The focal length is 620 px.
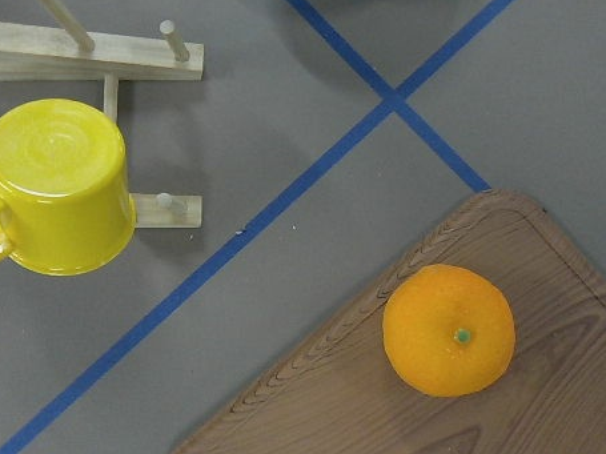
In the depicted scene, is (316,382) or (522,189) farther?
(522,189)

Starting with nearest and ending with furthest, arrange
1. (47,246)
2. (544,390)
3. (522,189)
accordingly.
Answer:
(47,246) → (544,390) → (522,189)

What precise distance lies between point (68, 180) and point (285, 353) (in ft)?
0.57

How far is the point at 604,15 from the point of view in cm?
41.8

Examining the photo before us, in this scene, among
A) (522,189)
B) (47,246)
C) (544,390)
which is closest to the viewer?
(47,246)

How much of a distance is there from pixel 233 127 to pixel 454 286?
0.18 m

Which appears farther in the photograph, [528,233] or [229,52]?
[229,52]

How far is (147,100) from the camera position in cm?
41.6

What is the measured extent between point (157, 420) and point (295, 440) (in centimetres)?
8.8

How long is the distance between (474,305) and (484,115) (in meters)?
0.14

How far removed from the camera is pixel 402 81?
0.41 m

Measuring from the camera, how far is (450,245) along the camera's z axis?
0.39 m

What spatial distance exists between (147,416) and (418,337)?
7.16 inches

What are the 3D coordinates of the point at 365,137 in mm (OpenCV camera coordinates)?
(42, -59, 411)

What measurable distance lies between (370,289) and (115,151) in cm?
17.6

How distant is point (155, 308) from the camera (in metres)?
0.40

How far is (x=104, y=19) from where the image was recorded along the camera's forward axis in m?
0.42

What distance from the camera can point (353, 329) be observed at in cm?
38.3

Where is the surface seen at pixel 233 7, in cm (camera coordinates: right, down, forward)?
(-4.7, -15.0, 42.2)

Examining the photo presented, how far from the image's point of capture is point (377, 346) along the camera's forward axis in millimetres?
383

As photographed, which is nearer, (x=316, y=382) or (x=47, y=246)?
(x=47, y=246)

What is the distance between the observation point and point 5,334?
0.40 m

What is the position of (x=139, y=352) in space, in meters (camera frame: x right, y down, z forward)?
(-0.105, 0.080, 0.397)
